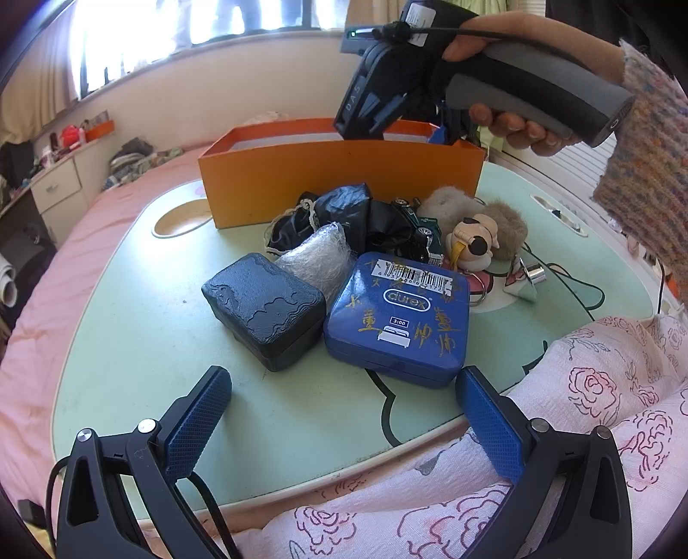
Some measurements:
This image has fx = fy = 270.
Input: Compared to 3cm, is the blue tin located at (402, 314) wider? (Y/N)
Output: Y
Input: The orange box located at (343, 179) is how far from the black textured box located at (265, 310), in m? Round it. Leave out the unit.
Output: 0.13
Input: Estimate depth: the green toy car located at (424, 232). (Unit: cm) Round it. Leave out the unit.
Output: 15
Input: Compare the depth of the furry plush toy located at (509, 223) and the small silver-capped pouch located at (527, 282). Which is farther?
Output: furry plush toy
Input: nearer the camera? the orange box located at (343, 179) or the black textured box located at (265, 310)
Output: black textured box
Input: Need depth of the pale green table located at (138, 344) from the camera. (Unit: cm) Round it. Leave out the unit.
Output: 13
